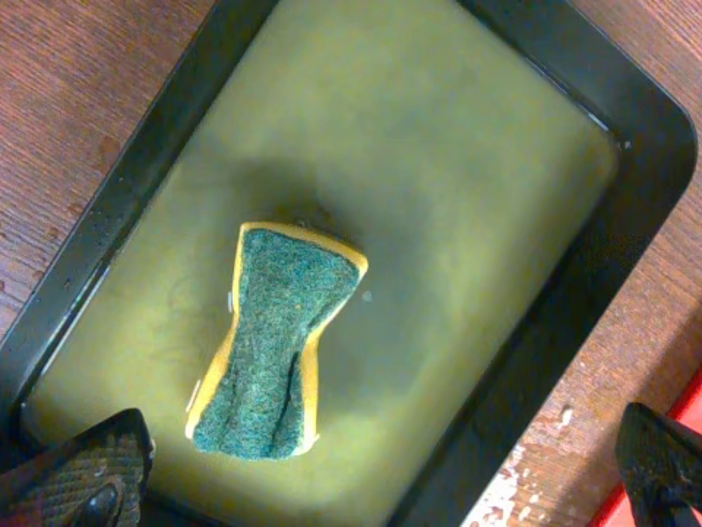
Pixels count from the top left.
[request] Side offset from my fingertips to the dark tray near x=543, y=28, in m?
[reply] right 0.066 metres
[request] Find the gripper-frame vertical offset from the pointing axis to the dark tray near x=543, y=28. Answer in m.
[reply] up 0.074 metres
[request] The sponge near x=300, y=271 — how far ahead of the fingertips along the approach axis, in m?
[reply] roughly 0.090 metres
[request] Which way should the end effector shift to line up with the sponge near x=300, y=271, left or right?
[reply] left
